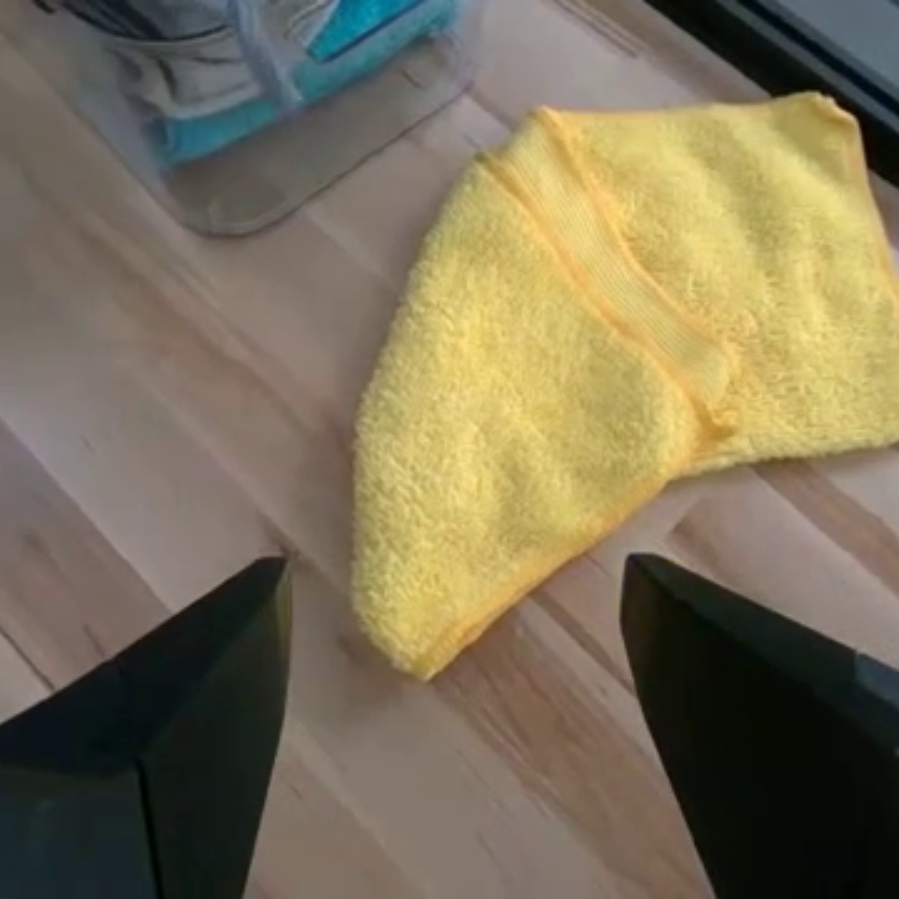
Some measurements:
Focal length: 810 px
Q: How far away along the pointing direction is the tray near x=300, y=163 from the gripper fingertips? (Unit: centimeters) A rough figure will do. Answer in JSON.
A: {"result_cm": 25}
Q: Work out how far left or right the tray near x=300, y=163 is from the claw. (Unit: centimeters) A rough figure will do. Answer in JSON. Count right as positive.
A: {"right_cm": -5}
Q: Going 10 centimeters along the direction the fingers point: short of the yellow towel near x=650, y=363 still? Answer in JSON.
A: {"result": true}
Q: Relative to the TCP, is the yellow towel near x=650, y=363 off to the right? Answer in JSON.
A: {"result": true}
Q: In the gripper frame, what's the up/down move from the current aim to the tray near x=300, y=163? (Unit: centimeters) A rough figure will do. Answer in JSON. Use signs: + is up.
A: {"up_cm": 5}
